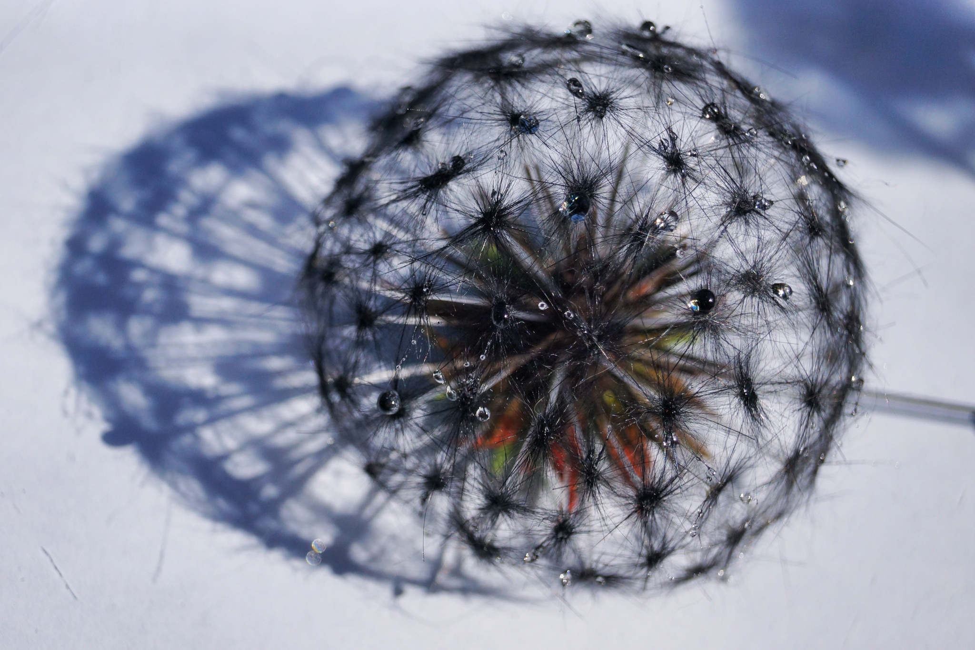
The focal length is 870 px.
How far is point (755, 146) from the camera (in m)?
0.067
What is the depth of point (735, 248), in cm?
6.3
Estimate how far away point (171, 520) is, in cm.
8.1
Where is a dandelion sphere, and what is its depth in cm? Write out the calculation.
Location: (623, 285)
Endpoints: (448, 55), (728, 562)
Span in pixels = √((728 - 448)² + (562 - 55)²) = 579 px
Real span ≈ 4.4 cm
Depth = focal length · real span / span in pixels = 870 · 4.4 / 579 = 6.6 cm
